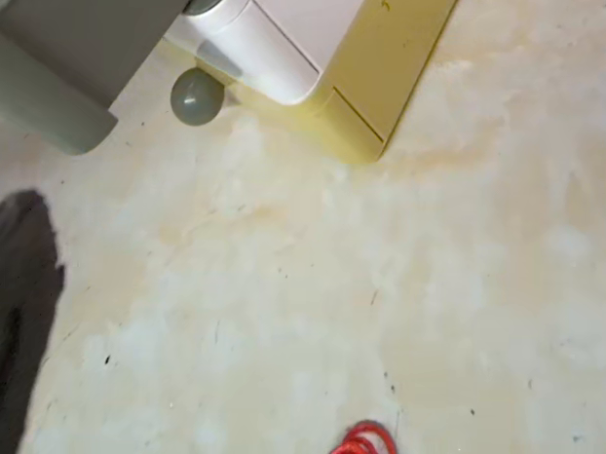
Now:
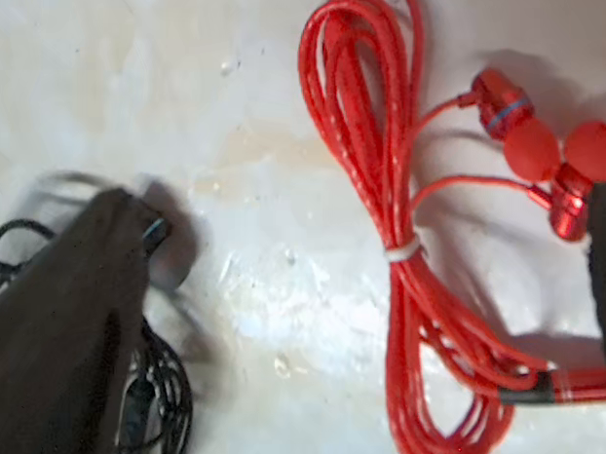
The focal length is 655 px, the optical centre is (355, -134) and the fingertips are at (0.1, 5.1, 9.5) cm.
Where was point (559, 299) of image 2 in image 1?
out of view
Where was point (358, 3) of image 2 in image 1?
[356, 445]
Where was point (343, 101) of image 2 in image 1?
out of view
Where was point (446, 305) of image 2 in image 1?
out of view
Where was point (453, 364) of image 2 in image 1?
out of view
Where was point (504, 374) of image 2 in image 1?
out of view
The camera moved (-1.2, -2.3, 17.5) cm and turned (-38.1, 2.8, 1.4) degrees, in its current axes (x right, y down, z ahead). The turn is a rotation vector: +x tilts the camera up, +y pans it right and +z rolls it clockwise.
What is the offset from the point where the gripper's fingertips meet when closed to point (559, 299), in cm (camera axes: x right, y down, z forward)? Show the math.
Match in image 1: out of view, so can't triangulate
Depth ≈ 14.9 cm
Right of the camera ≈ 4.6 cm
Down from the camera ≈ 9.2 cm
Offset = (right, down, depth) - fingertips = (4.6, 9.2, 14.9) - (0.1, 5.1, 9.5) = (4.5, 4.1, 5.4) cm
Would the fingertips close on that exact spot? no
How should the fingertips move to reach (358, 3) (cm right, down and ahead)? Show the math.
Match in image 1: (356, 445)
Lens distortion: small, but non-square pixels can throw off triangulation
Depth ≈ 16.5 cm
Right of the camera ≈ 0.1 cm
Down from the camera ≈ 3.2 cm
Offset = (right, down, depth) - fingertips = (0.1, 3.2, 16.5) - (0.1, 5.1, 9.5) = (0.0, -1.9, 7.0) cm
Would the fingertips close on that exact spot? no
